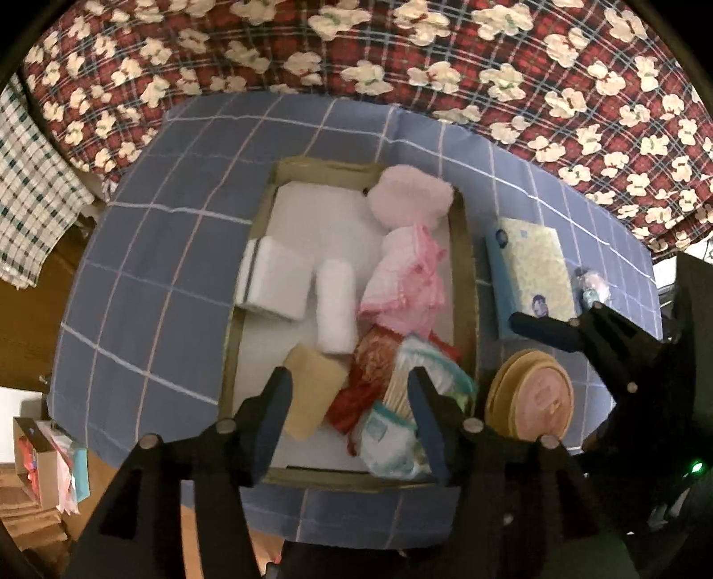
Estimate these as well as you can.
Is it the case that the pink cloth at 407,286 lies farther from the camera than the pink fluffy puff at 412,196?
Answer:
No.
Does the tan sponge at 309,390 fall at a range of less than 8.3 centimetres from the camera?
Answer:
No.
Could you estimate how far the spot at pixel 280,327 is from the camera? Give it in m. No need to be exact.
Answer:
0.24
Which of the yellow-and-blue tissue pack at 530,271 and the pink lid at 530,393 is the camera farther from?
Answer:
yellow-and-blue tissue pack
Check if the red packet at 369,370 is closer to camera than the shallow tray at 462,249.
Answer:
Yes.
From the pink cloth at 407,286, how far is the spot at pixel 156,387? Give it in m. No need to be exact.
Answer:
0.25
